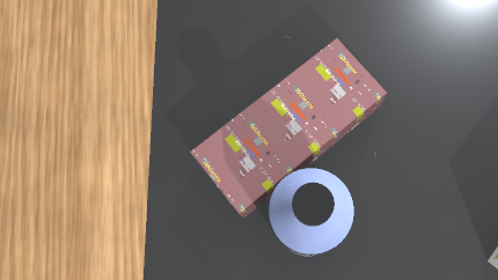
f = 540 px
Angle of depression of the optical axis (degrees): 76
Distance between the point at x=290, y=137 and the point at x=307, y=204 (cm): 13.0
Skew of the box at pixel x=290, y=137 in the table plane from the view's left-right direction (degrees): 38
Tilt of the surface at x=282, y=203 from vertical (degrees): 34
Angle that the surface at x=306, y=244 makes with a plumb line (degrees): 34
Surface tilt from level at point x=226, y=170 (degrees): 0
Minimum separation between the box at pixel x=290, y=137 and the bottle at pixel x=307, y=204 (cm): 0.9
